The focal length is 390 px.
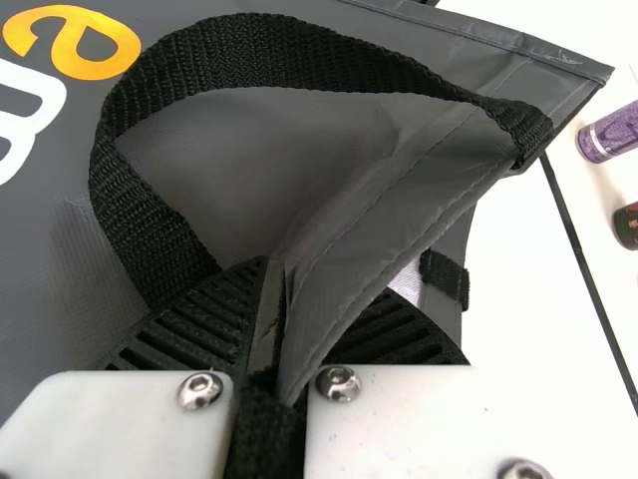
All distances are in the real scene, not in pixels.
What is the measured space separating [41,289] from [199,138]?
10.4 cm

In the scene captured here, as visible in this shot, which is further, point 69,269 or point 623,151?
point 623,151

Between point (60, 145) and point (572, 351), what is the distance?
1.667 feet

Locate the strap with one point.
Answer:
[249, 50]

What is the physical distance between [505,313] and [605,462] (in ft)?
0.615

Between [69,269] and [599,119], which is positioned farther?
[599,119]

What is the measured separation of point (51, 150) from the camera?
195 mm

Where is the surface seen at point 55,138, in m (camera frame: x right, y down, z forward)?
(-0.136, -0.049, 0.199)

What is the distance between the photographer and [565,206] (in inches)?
19.35

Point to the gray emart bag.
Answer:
(344, 273)

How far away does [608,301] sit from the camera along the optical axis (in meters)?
0.474

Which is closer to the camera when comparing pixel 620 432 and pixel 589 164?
pixel 620 432

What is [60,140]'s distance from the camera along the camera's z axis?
0.652 feet

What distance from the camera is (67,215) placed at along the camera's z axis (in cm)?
18.2

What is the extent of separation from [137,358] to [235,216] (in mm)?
121

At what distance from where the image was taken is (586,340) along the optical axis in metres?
0.442

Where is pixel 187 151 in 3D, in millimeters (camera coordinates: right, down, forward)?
(-70, -44, 207)

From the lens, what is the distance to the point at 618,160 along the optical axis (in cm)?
56.3

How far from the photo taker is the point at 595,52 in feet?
2.041
